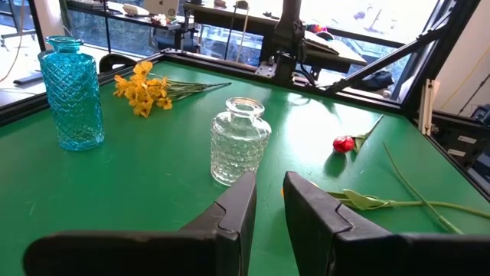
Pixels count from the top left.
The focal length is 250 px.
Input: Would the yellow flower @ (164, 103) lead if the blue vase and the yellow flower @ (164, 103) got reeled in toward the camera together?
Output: No.
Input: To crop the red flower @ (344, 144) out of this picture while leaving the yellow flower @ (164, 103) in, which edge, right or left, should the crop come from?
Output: Right.
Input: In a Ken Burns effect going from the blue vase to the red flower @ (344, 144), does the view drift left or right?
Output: Right.
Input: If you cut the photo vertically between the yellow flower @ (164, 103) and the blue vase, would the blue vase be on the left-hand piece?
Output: Yes.
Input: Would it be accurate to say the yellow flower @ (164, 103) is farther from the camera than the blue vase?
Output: Yes.
